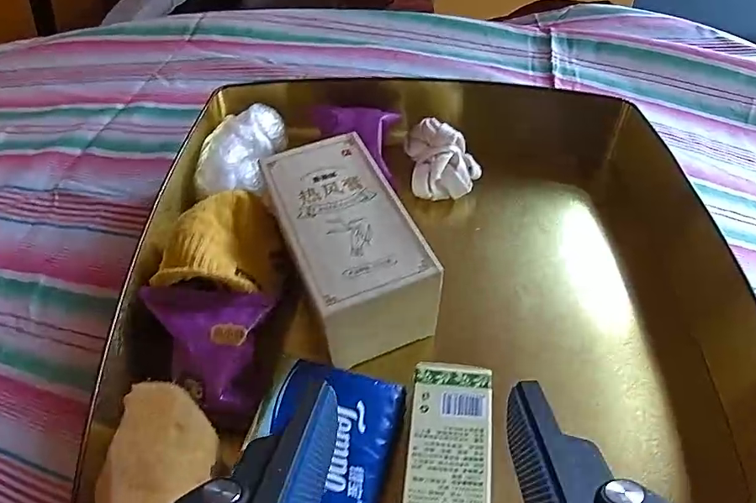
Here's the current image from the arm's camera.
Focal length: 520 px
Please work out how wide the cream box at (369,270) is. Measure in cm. 5.1 centimetres.
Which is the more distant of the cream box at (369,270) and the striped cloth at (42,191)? The striped cloth.
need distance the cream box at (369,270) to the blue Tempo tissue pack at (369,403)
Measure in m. 0.051 metres.
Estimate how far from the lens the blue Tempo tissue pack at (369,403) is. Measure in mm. 188 millimetres.
